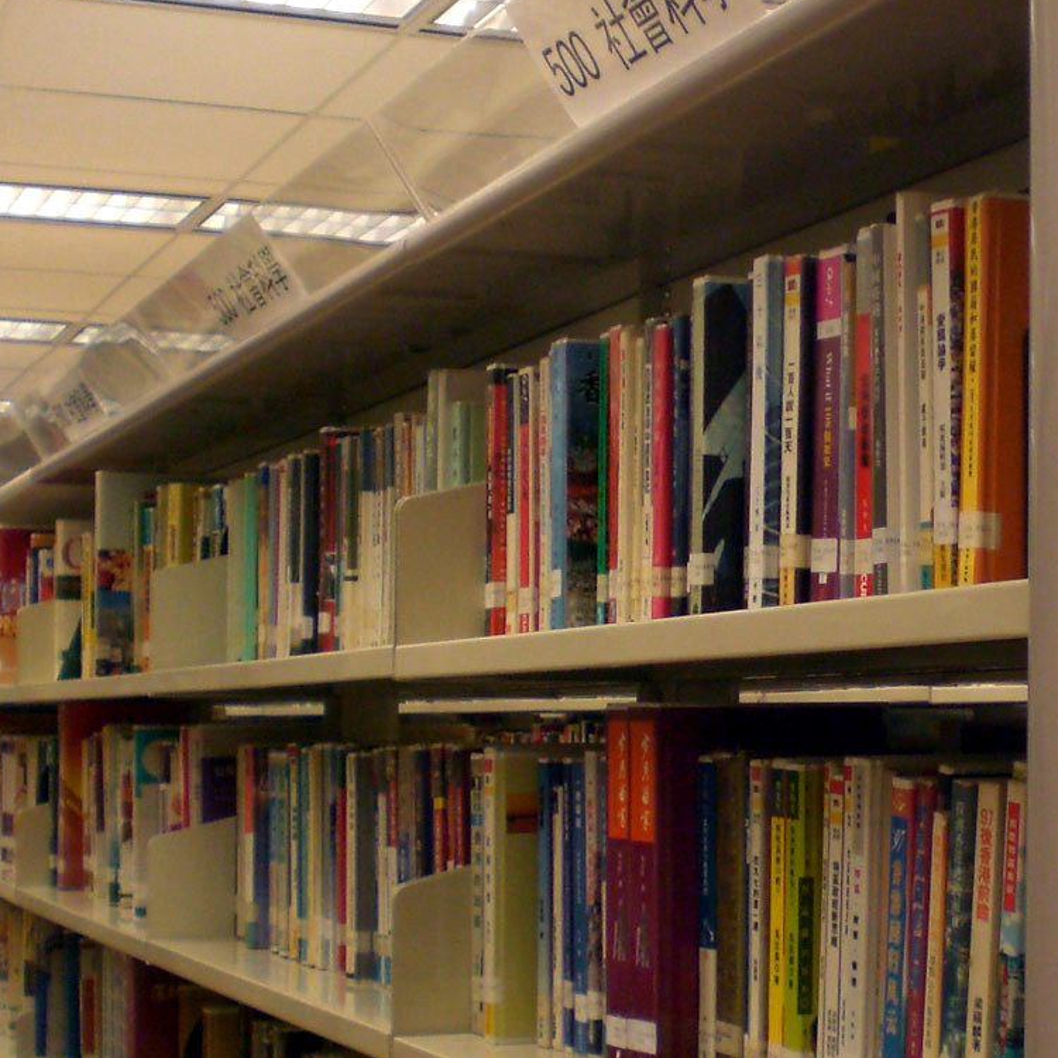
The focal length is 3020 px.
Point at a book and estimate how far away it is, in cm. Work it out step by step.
Position in the image: (992, 394)
Edges: (992, 579), (996, 195)
Apparent size = √((996 - 992)² + (579 - 195)²) = 384 px
Physical size ≈ 20.8 cm
Depth = focal length · physical size / apparent size = 3020 · 20.8 / 384 = 163.6 cm
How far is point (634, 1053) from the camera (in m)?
1.99
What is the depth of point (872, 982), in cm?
177.0
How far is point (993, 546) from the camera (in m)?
1.65
